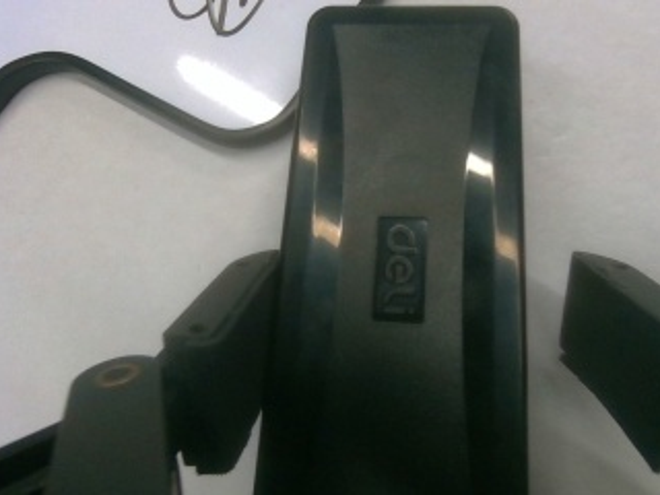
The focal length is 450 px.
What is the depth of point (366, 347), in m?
0.091
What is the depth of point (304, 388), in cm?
7.6
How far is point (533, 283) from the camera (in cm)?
11.9
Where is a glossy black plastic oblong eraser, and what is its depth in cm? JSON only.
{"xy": [394, 407], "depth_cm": 8.4}
